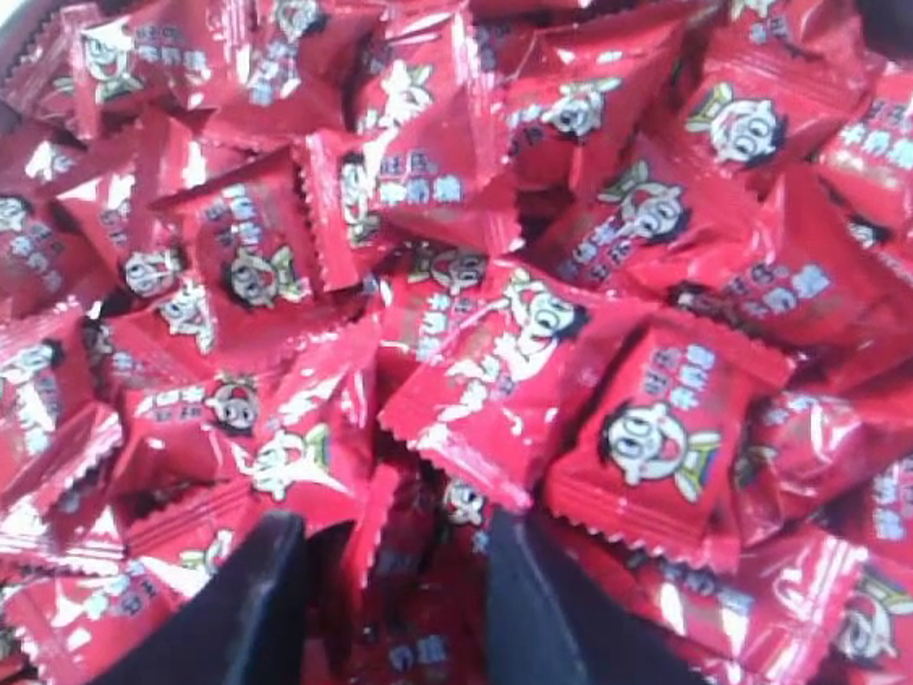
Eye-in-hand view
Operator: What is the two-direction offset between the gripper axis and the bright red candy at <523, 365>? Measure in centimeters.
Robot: 2.0 centimeters to the right, then 2.6 centimeters up
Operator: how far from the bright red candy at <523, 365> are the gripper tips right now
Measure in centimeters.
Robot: about 3.7 centimeters
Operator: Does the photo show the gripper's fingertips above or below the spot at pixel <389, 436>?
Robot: below
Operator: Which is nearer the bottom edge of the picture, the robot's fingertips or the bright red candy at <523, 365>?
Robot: the robot's fingertips
